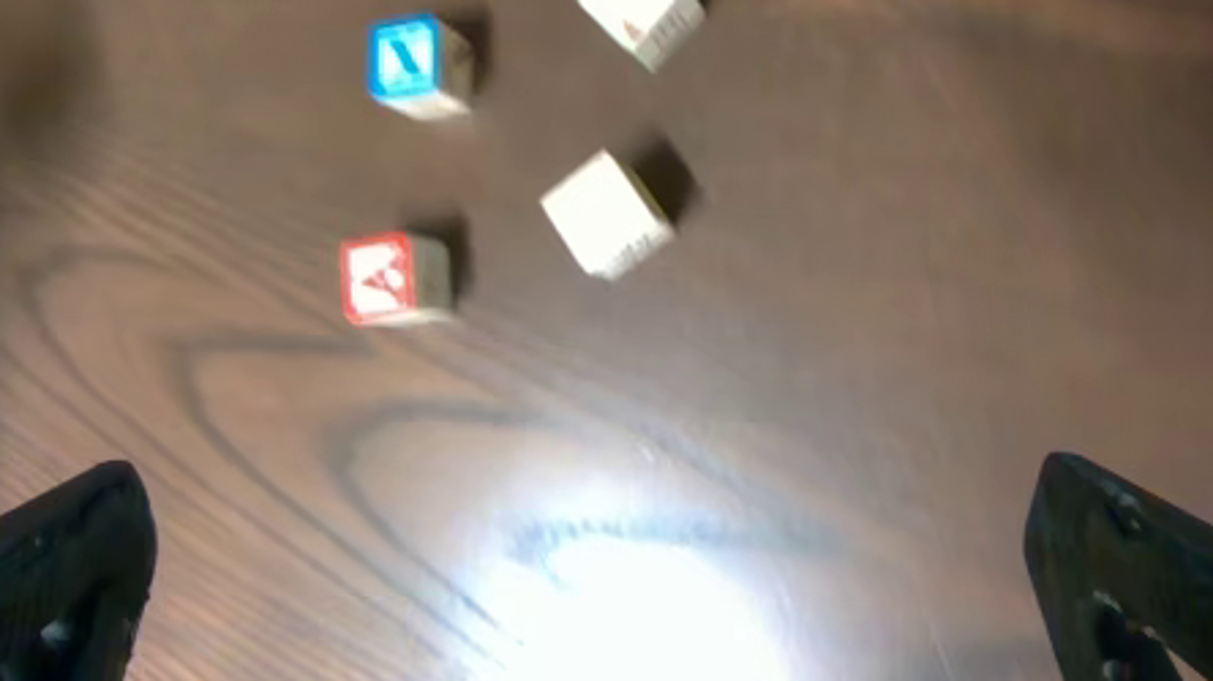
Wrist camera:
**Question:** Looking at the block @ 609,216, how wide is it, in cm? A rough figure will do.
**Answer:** I'd say 3 cm.

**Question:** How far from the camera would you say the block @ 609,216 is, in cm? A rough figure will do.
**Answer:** Roughly 31 cm from the viewpoint.

